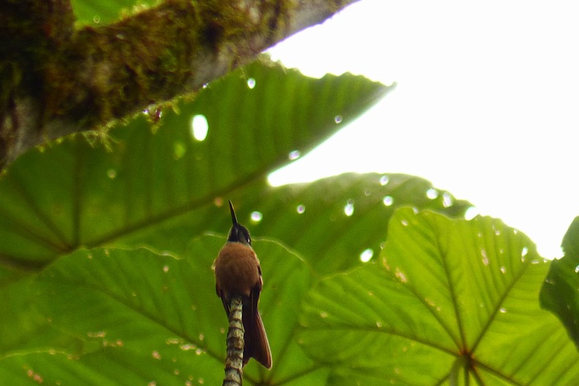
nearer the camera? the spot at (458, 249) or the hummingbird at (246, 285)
hummingbird at (246, 285)

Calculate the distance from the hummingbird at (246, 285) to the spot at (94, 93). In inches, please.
7.0

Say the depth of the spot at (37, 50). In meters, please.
0.784

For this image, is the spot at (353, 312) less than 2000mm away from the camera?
yes

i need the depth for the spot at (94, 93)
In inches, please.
32.5

